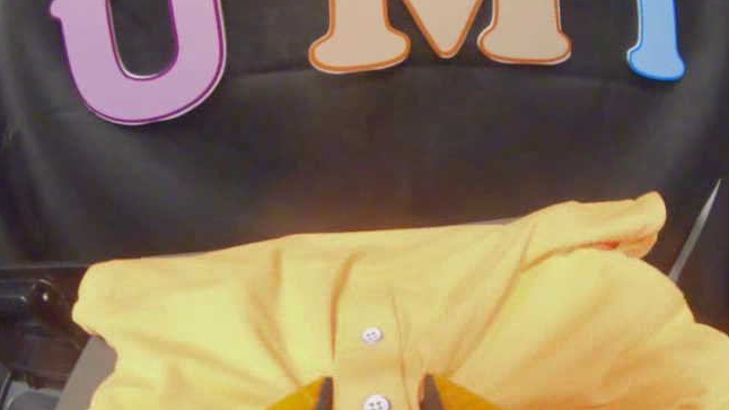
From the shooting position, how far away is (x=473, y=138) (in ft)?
1.62

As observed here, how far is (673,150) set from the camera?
532mm

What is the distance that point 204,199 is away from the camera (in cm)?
49.9

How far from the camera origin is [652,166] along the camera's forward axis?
1.797ft

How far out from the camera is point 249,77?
41.6 centimetres

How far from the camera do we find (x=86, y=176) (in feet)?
1.52

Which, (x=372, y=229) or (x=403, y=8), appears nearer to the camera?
(x=403, y=8)

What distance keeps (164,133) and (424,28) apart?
0.37 m

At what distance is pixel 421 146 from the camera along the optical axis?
49.2 cm

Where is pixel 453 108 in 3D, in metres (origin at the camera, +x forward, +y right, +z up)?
(0.468, 0.115, 0.148)

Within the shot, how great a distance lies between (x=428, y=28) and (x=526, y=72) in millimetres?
156

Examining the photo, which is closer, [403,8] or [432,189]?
[403,8]

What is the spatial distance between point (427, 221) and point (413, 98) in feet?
0.70

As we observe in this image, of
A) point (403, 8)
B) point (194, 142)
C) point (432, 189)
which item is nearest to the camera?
point (403, 8)

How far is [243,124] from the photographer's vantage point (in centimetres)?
44.7

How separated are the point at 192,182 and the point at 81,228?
257 mm

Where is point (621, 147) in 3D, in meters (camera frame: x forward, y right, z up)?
(0.528, 0.443, 0.128)

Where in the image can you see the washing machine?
(32, 360)

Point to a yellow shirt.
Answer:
(444, 314)
